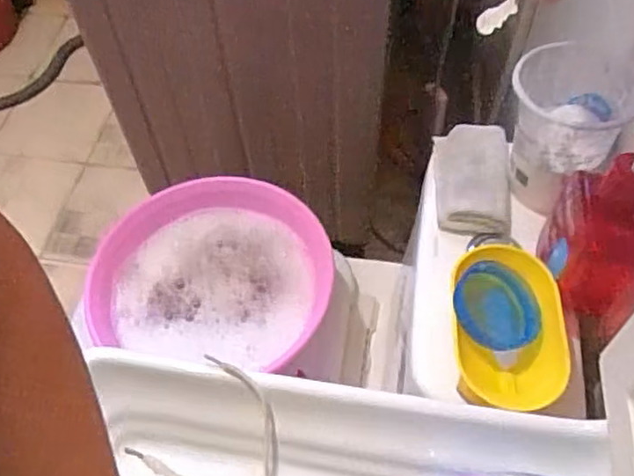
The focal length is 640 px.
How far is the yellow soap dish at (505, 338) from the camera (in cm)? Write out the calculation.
Edge pixels: (513, 245), (513, 411)
Actual size ≈ 14.8 cm
Apparent size = 411 - 245 = 166 px
Depth = focal length · actual size / apparent size = 640 · 14.8 / 166 = 57.1 cm
